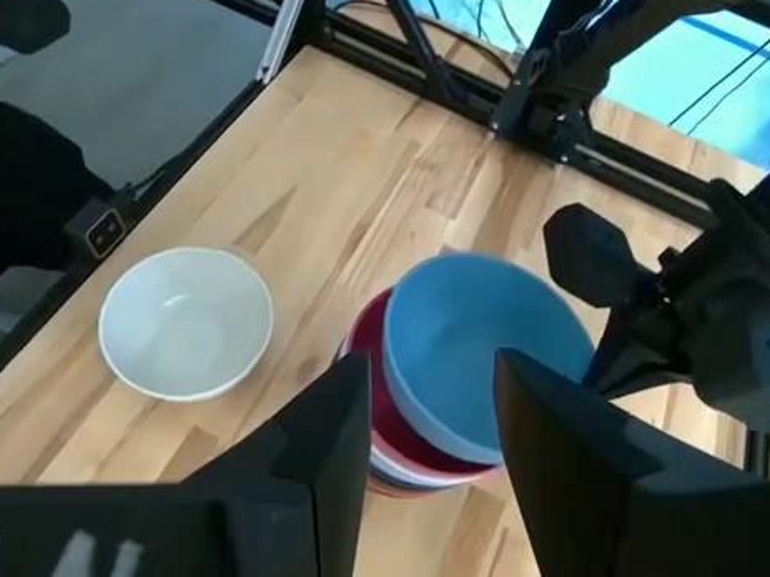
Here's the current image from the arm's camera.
> Can you see the white bowl?
Yes
